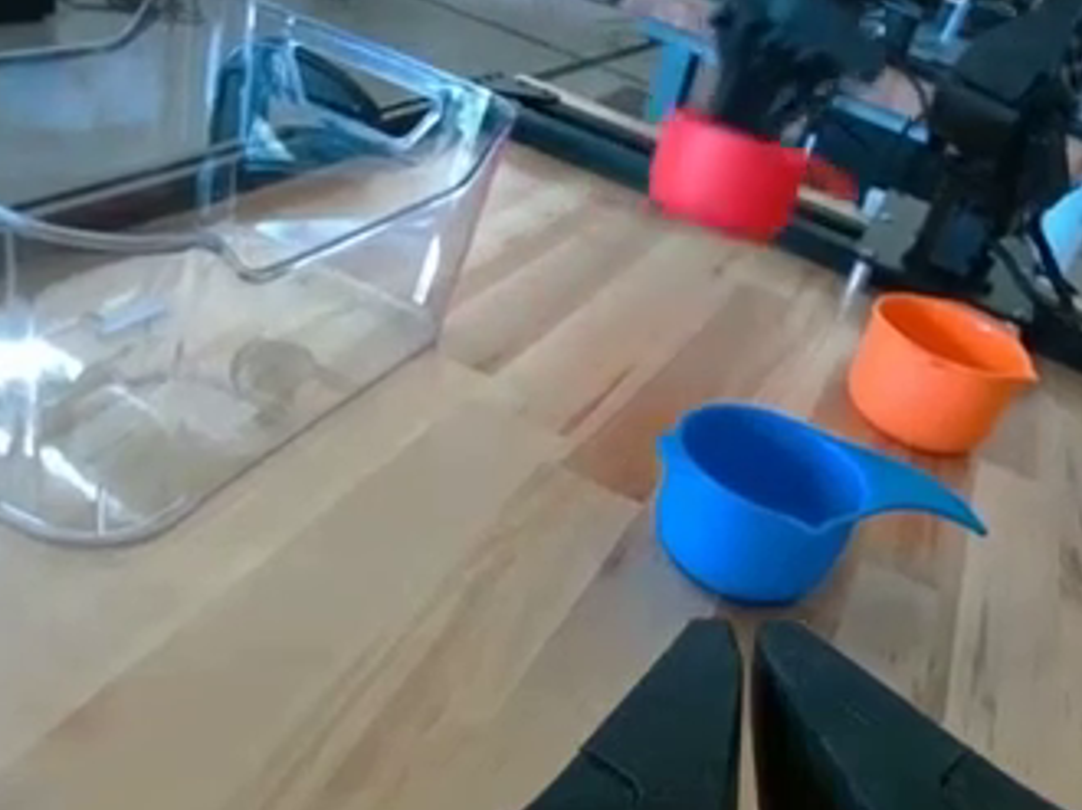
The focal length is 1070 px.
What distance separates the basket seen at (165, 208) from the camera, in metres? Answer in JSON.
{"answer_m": 0.505}
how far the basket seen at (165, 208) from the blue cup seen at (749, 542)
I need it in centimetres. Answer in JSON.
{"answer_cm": 33.6}
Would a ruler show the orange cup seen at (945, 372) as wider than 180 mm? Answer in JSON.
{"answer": false}
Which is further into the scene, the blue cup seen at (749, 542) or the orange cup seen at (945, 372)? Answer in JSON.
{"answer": "orange cup"}
